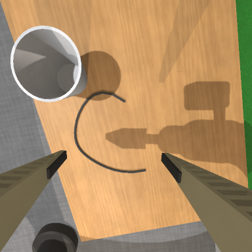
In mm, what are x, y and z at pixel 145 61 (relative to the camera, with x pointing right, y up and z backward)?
(31, 106, -220)

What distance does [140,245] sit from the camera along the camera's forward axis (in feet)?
0.946

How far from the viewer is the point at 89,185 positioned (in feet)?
0.824

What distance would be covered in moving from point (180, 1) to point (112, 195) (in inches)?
13.73

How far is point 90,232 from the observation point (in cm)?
27.1

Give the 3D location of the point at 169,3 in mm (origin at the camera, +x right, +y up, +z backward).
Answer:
(63, 187, -208)

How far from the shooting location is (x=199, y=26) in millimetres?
219

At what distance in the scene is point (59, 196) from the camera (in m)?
0.252

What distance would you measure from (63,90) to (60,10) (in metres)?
0.121

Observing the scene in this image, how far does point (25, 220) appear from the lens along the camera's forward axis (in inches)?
10.06

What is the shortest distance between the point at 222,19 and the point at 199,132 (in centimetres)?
17.8

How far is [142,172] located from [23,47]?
0.844 feet

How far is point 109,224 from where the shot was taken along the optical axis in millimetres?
271

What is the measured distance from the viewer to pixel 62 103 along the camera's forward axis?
219 mm
